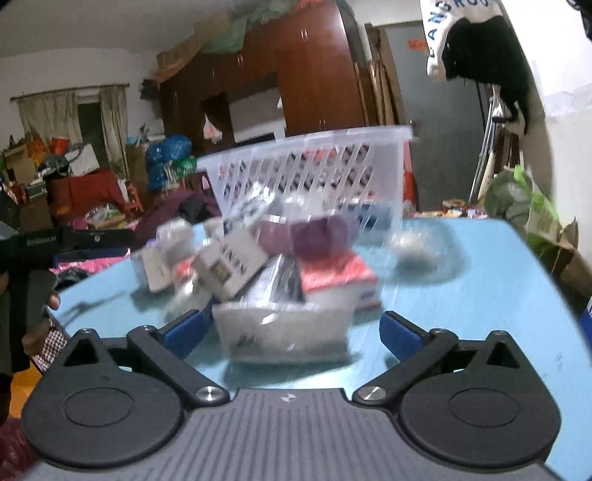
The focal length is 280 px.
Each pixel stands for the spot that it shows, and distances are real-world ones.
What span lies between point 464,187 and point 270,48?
2.281 metres

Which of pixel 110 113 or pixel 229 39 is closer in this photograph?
pixel 229 39

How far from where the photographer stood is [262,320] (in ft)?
0.425

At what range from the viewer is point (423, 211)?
93.69 inches

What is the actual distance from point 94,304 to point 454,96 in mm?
2732

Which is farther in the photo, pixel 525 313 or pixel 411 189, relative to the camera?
pixel 411 189

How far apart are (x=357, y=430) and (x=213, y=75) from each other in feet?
11.094

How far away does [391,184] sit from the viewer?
27.6 cm

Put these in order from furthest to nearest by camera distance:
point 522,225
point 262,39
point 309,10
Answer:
point 262,39, point 309,10, point 522,225

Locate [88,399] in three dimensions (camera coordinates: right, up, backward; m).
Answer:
(-0.044, -0.033, -0.041)

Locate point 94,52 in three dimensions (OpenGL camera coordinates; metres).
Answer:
(-2.779, 2.731, -2.357)

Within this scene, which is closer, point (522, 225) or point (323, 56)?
point (522, 225)

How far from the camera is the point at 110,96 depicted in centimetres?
279.1

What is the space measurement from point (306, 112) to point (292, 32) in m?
0.865

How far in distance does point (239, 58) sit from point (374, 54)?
139.9 cm

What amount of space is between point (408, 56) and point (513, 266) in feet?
8.528

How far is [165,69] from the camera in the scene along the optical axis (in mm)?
2880

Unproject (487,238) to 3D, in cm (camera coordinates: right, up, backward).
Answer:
(23.0, 1.0, -26.7)

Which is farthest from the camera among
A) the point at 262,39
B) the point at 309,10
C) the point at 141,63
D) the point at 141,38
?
the point at 141,63

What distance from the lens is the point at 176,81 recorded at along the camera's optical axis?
2.873 metres

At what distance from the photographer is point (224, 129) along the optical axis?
126.75 inches

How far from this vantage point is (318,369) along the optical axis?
14.5 cm

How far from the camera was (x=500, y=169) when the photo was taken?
1.211 meters
